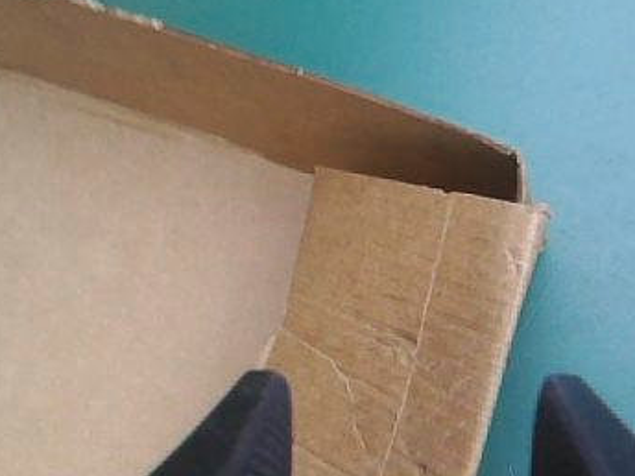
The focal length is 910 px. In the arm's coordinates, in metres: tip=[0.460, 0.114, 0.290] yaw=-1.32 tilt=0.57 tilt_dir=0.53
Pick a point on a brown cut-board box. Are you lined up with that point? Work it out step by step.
Brown cut-board box: at (120, 213)
Where the gripper would land: (474, 409)
Error right in the picture: about -0.151 m
Error up in the picture: about 0.069 m
Picture right, in the arm's axes = (cos(yaw), sin(yaw)) = (cos(-1.32), sin(-1.32)) = (0.248, -0.969)
Picture up, in the arm's axes = (-sin(yaw), cos(yaw)) = (0.969, 0.248)
Move = error right * picture right + error up * picture up = -0.151 * (0.248, -0.969) + 0.069 * (0.969, 0.248) = (0.029, 0.163) m
Goal = tip + move = (0.460, 0.114) + (0.029, 0.163) = (0.489, 0.277) m
Distance to move = sqrt(0.029^2 + 0.163^2) = 0.166 m
Lined up (within 0.02 m)? 0.166 >= 0.02, so no
